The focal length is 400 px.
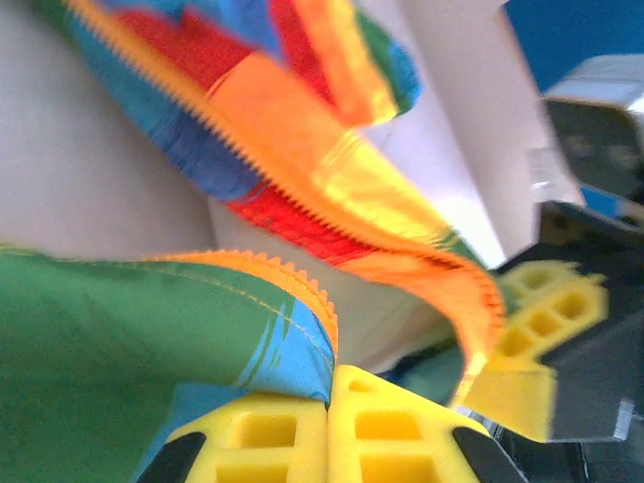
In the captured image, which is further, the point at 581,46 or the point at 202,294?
the point at 581,46

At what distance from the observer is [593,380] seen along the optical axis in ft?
0.424

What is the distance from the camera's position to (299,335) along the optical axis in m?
0.076

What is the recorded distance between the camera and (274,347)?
7.3 centimetres

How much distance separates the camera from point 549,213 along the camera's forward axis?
0.587ft

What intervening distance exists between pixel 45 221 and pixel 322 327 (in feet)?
0.547

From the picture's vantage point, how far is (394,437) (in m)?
0.073

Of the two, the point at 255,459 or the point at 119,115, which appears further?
the point at 119,115

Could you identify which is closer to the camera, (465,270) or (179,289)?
(179,289)

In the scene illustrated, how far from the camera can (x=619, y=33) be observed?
543mm

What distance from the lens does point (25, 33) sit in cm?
20.0

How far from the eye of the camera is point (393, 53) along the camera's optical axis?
0.538 meters

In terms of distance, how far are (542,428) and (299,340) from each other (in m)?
0.108

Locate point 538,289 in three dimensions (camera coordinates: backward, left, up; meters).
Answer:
(-0.147, -0.081, -0.018)

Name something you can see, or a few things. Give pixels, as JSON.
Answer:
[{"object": "orange zipper teeth", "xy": [254, 165]}]

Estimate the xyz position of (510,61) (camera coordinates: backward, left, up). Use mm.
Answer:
(-620, -297, 283)

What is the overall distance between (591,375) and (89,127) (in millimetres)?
253

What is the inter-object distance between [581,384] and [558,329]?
0.019m
